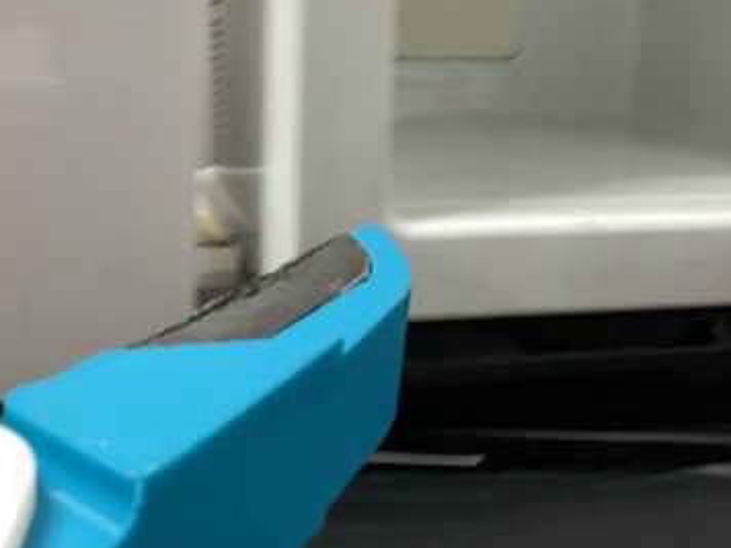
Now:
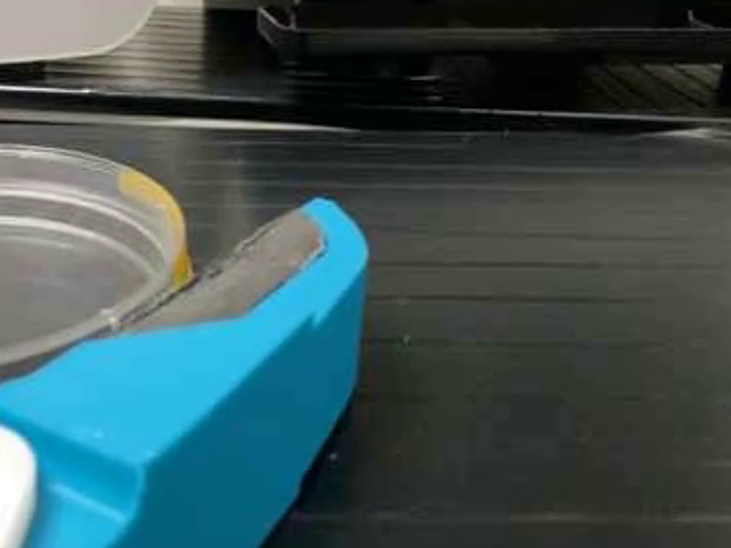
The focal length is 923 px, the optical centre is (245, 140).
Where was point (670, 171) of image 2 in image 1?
[710, 528]
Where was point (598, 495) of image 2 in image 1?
out of view
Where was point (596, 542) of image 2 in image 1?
out of view
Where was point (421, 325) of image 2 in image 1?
out of view
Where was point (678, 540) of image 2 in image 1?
out of view
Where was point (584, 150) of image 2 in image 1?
[620, 500]
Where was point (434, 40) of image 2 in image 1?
[460, 366]
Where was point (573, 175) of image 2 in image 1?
[611, 538]
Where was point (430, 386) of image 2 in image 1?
out of view
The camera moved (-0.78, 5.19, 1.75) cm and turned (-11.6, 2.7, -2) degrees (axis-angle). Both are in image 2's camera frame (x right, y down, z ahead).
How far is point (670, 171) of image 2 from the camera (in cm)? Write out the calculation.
Same point in image 1: (710, 528)
Lens distortion: small
Without the rotation = (710, 528) rotated by (11.6, -2.7, 2) degrees = (621, 331)
Disparity in y = 331 - 171 = 160 px
Pixels from centre = 331 - 140 = 191 px
Depth = (focal length * move down - pixels from centre * move ahead) / disparity = (923 * 5.19 - 191 * 1.75) / 160 = (4790.37 - 334.25) / 160 = 4456.12 / 160 = 27.9 cm
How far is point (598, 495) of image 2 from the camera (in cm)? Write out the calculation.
Same point in image 1: out of view, so can't triangulate
Depth by eye ~ 15.1 cm
